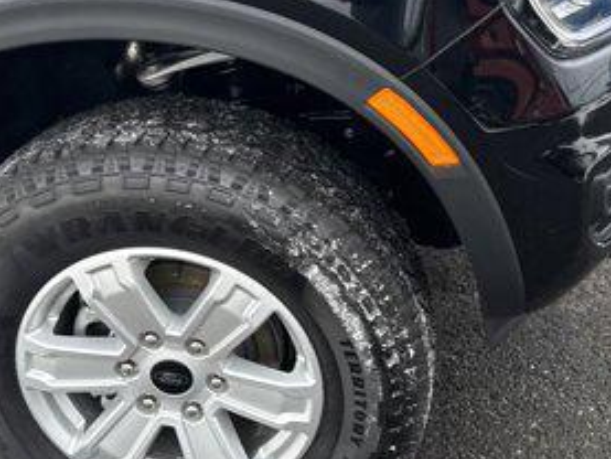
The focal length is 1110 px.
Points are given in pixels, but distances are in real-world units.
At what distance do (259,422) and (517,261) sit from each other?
21.8 inches

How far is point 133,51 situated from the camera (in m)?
2.08

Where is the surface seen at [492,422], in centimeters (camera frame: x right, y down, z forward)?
(42, 43, 250)

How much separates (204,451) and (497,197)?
2.35 feet

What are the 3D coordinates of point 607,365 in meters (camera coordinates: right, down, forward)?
(0.72, 0.32, 2.66)

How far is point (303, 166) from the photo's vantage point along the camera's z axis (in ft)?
6.33

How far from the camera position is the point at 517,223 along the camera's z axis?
6.26ft

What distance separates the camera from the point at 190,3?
1774 mm

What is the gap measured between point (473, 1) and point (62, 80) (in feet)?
2.93

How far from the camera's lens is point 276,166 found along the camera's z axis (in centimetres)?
189

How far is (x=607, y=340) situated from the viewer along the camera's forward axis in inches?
108

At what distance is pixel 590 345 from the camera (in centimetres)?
274

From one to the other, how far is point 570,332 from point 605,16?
108 centimetres

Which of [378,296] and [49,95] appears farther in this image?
[49,95]

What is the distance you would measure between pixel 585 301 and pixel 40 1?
5.64 feet

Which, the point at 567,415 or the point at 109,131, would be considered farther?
the point at 567,415

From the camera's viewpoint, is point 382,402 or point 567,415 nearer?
point 382,402

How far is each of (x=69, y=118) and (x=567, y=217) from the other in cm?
93

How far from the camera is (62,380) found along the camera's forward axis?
2.05 m

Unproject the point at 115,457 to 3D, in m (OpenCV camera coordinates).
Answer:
(-0.35, 0.42, 2.12)

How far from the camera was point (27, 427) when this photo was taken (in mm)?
2105
